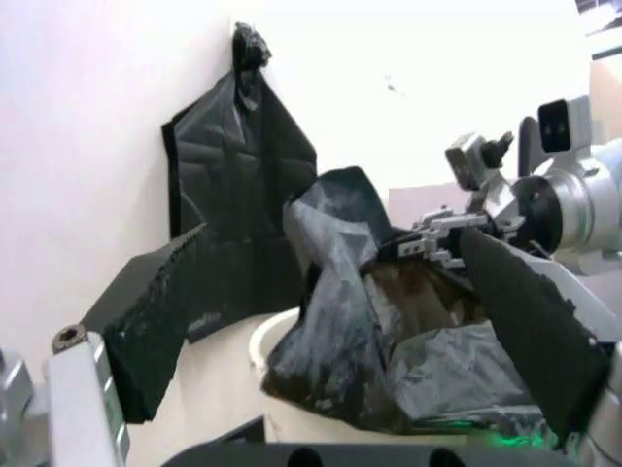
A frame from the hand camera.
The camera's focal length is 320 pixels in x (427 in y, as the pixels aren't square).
I need to know: is the spot at pixel <205, 300> over 110 centimeters from the camera?
A: No B: Yes
A
Please report the distance between the lens and the spot at pixel <118, 123>.
A: 67.7 centimeters B: 22.9 centimeters C: 32.8 centimeters D: 47.1 centimeters
D
What is the depth value of the spot at pixel <422, 79>?
A: 109.2 centimeters B: 233.5 centimeters C: 23.9 centimeters D: 51.0 centimeters
A
Taking the spot at pixel <86, 93> as the closer one, how much farther is the spot at pixel <430, 136>?
A: 69.2 centimeters B: 23.9 centimeters C: 40.6 centimeters D: 14.0 centimeters
A
The spot at pixel <438, 190> — depth?
A: 83.5 centimeters B: 118.7 centimeters
A
distance camera the spot at pixel <433, 124>
A: 59.1 centimeters B: 115.3 centimeters
B
What's the as-the-crow-flies distance from the spot at pixel <205, 300> to the spot at pixel <433, 124>?
A: 52.4 centimeters B: 330.7 centimeters C: 179.0 centimeters D: 96.9 centimeters
D
From the spot at pixel <86, 93>, how far is the spot at pixel <430, 136>?
A: 65.8 centimeters B: 255.3 centimeters C: 162.4 centimeters D: 103.4 centimeters
D
